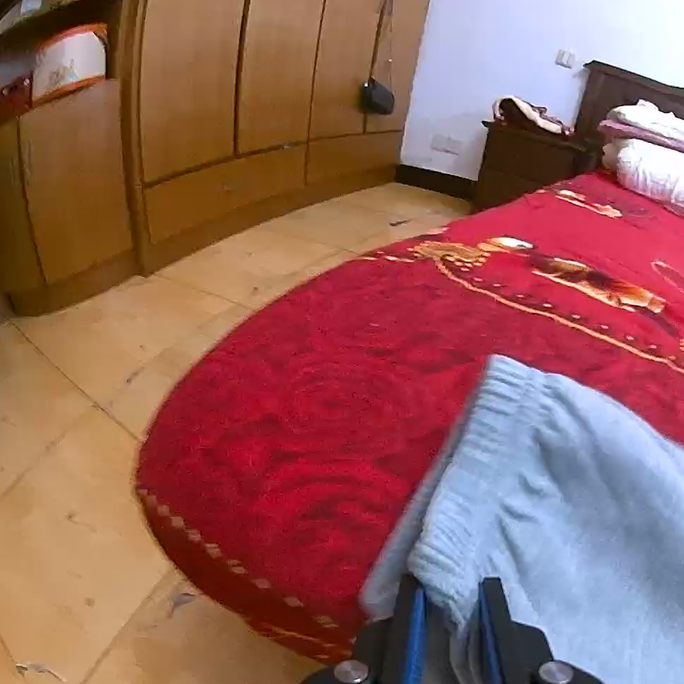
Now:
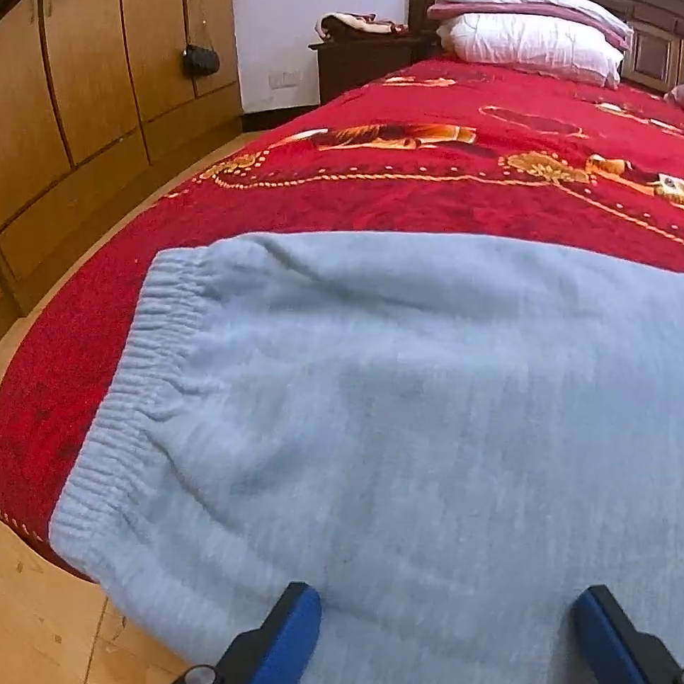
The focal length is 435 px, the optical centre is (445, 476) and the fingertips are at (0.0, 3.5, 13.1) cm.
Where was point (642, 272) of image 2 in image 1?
out of view
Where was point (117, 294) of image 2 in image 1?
[357, 355]
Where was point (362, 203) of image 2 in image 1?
[595, 367]
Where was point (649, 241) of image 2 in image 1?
out of view
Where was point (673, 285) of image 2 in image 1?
out of view
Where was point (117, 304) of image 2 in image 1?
[360, 367]
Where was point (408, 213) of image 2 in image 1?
[633, 395]
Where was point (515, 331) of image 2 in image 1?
out of view
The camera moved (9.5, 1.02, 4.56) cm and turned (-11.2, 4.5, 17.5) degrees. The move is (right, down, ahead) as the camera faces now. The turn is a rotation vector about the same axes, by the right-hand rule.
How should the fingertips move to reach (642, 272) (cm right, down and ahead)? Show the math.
In image 1: out of view, so can't triangulate
Depth ≈ 15.6 cm
Right of the camera ≈ 8.4 cm
Down from the camera ≈ -8.6 cm
Offset = (right, down, depth) - fingertips = (8.4, -8.6, 15.6) - (0.0, 3.5, 13.1) = (8.4, -12.1, 2.5) cm
Would the fingertips close on that exact spot? no
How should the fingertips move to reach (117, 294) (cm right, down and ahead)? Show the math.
In image 1: (357, 355)
Lens distortion: too large to triangulate
Depth ≈ 18.3 cm
Right of the camera ≈ -19.2 cm
Down from the camera ≈ -10.6 cm
Offset = (right, down, depth) - fingertips = (-19.2, -10.6, 18.3) - (0.0, 3.5, 13.1) = (-19.2, -14.1, 5.2) cm
Would the fingertips close on that exact spot? no
